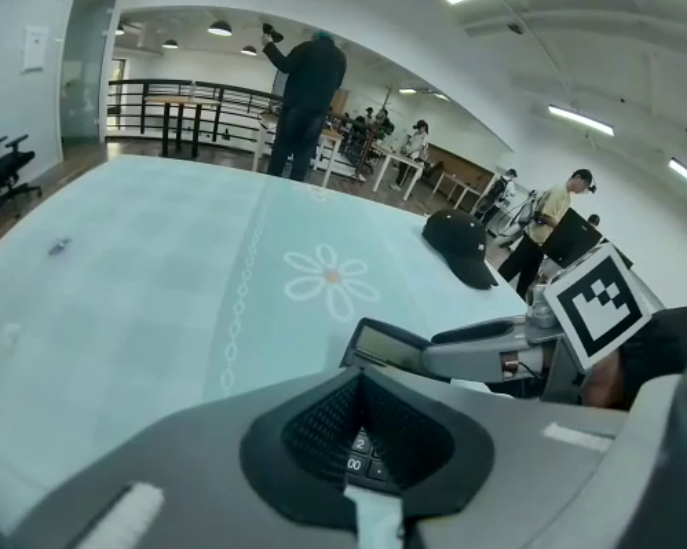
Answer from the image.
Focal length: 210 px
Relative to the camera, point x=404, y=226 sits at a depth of 22.3 inches.
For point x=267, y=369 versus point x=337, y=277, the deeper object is point x=337, y=277.
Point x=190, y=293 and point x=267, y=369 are 4.8 inches apart.
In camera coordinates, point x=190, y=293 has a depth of 8.1 inches.
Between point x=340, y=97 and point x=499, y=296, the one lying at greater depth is point x=340, y=97.
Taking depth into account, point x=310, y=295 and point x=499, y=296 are 18.7 inches apart.
